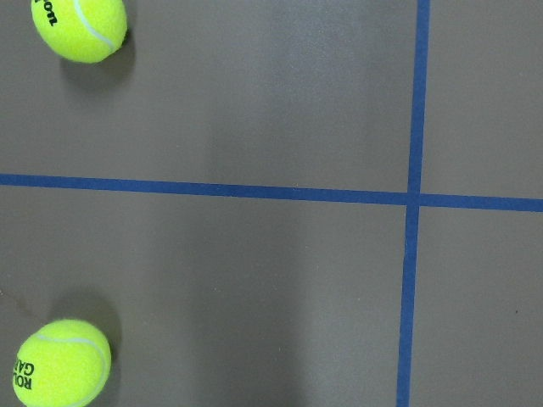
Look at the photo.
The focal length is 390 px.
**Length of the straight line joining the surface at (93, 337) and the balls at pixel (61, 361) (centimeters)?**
2.9

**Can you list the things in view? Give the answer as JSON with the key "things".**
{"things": ["tennis ball", "tennis ball", "grey surface", "crossing lines"]}

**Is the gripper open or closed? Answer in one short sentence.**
I can't tell, because no gripper is visible in the photo.

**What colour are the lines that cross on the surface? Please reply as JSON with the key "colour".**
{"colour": "blue"}

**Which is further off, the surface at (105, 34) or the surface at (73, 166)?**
surface at (73, 166)

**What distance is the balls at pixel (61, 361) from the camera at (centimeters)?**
27.9

